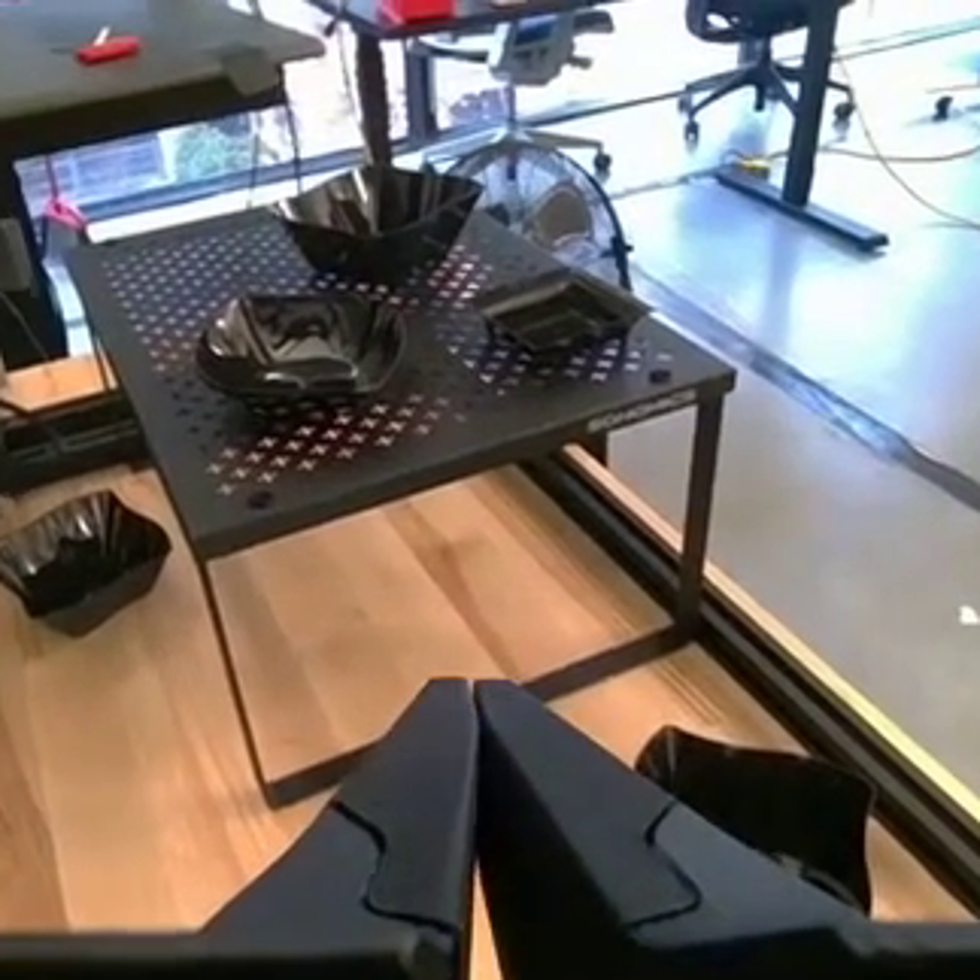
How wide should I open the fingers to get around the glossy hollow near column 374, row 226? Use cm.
8.8 centimeters.
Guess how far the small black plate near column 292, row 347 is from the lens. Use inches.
15.5 inches.
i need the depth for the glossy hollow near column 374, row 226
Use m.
0.518 meters.
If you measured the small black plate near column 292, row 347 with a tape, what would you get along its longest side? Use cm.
8.0 centimeters.
